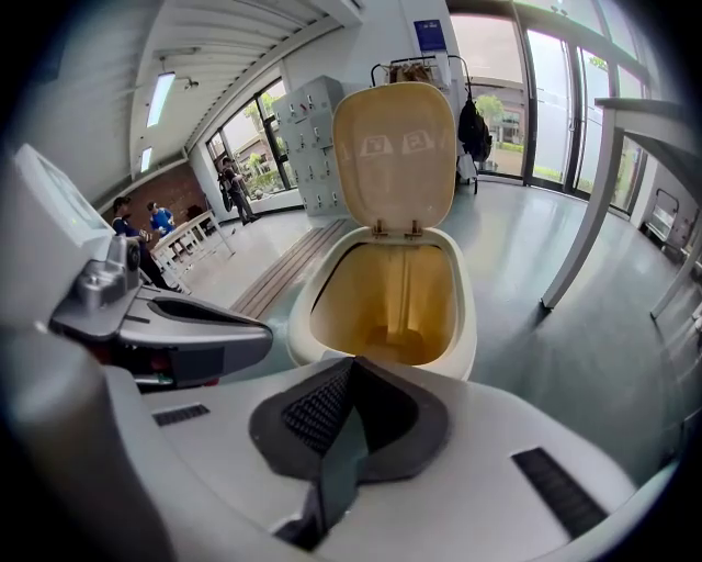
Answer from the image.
Estimate depth: the lid at pixel 394,153. In mm, please.
Answer: 224 mm
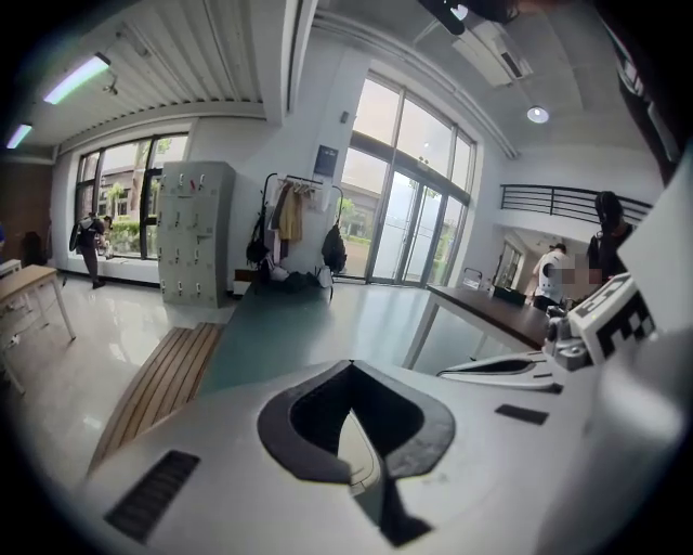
Estimate depth: the coat rack at pixel 290,217. In mm, please.
Answer: 1825 mm
